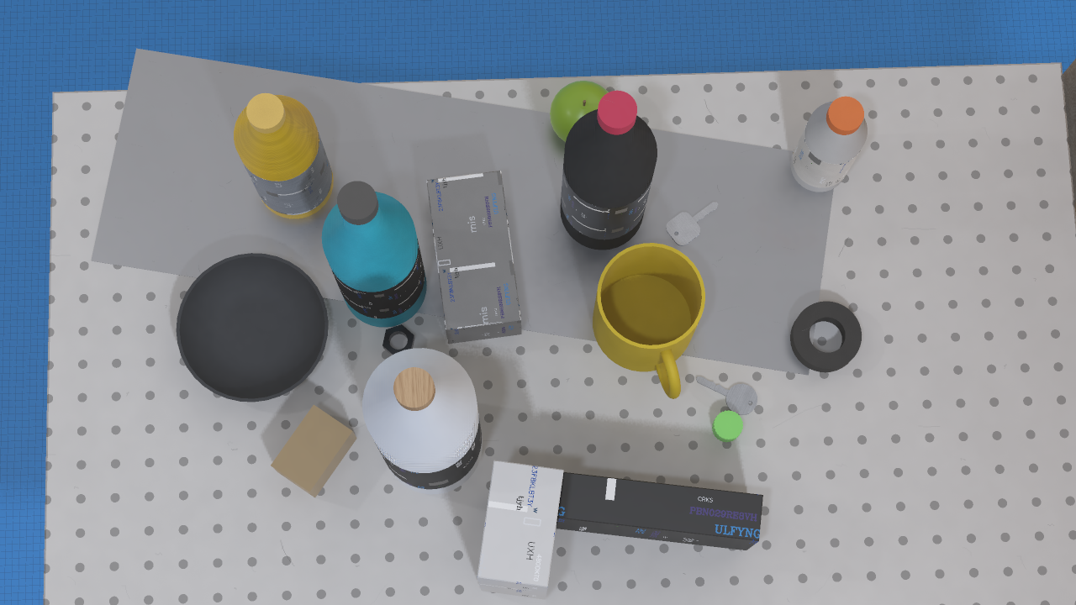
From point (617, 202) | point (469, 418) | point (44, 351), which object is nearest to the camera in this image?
point (469, 418)

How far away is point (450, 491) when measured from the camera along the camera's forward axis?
1733mm

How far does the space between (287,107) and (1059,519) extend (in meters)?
0.76

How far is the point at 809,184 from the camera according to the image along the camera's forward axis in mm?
1775

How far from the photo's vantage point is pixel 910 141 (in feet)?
5.91

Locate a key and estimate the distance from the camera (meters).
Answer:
(735, 396), 1.749 meters

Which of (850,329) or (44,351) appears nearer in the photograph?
(850,329)

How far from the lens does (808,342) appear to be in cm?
174.3

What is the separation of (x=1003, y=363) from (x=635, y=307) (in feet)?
1.09

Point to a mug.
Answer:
[649,310]

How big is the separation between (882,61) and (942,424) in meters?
1.01

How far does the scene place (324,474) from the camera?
169.8 cm

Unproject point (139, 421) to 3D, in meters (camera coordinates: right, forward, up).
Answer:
(-0.353, 1.744, -0.105)

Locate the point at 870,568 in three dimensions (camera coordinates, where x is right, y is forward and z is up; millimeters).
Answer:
(291, 1722, -233)

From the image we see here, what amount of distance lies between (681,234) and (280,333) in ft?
1.22

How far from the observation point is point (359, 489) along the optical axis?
1.73 meters

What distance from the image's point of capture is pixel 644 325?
1760 millimetres

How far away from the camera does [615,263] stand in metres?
1.68
